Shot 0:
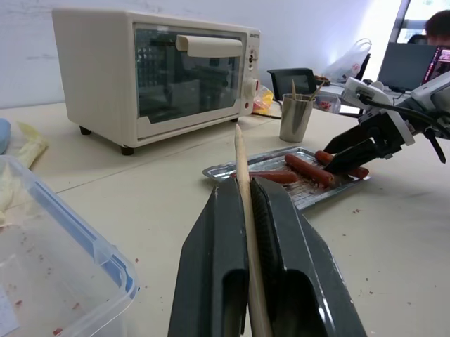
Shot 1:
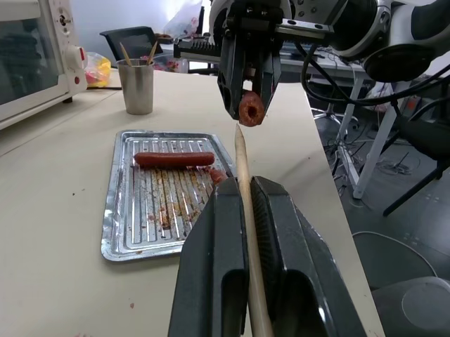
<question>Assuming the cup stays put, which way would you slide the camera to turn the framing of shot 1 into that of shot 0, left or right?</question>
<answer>left</answer>
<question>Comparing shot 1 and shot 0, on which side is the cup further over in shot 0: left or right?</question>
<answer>right</answer>
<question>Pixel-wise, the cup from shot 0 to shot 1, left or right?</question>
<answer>left</answer>
